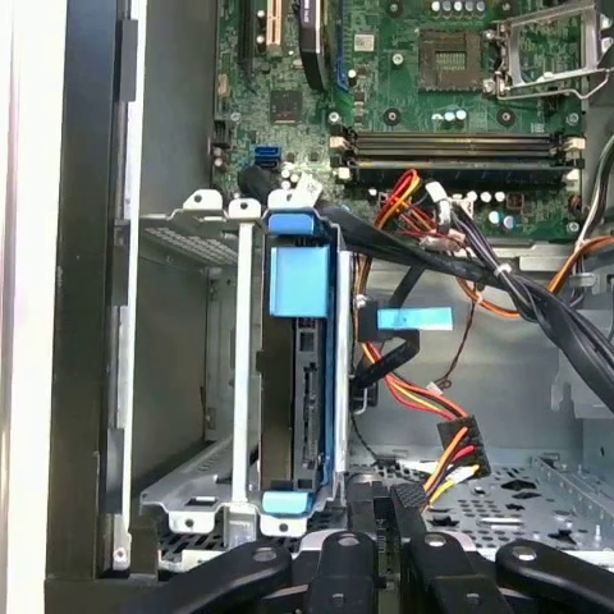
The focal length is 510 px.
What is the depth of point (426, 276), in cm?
35.2
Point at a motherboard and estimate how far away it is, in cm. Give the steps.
Position in the image: (348, 92)
Opposite edges: (215, 120), (582, 120)
Apparent span = 582 − 215 = 367 px
True span ≈ 24.4 cm
Depth = focal length × true span ÷ apparent span = 510 × 24.4 ÷ 367 = 33.9 cm
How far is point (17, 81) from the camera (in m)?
0.368
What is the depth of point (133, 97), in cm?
18.9
